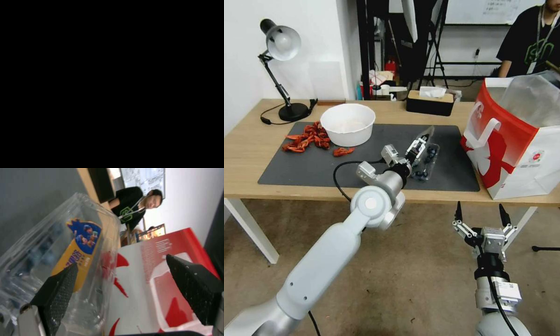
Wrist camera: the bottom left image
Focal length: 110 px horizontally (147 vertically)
> Is pixel (17, 307) nearer the camera than pixel (82, 189), or is it the reverse? Return JSON.
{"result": "pixel (17, 307)"}
> Let me know the depth of pixel (156, 185). Answer in m. Return JSON.
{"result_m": 2.53}
> Please compute the straight-line distance between pixel (82, 189) and pixel (185, 214). Answer in m. Return JSON.
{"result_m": 3.27}
> Pick the farther one: pixel (202, 194) or pixel (10, 211). Return JSON.
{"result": "pixel (202, 194)"}
> How far is pixel (157, 217) from me, looking through this camera? Answer in m. Return JSON.
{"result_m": 2.93}
> 5 meters: is pixel (185, 214) farther than that from the camera? Return JSON.
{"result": false}
> If I drew a straight line from pixel (10, 211) to pixel (202, 194), how long would it be? Answer in m. Return JSON.
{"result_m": 3.49}
